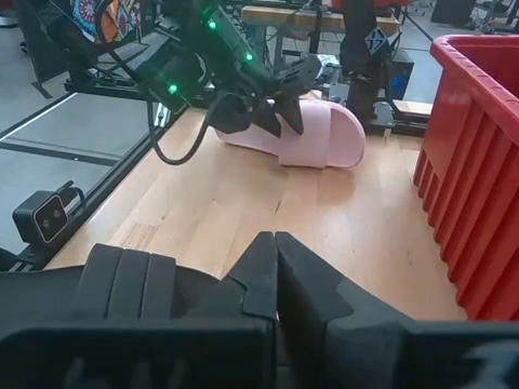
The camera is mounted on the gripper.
| end effector to the slide at [319, 138] axial | 42.4 centimeters. |
| the slide at [319, 138] L/R | Right. |
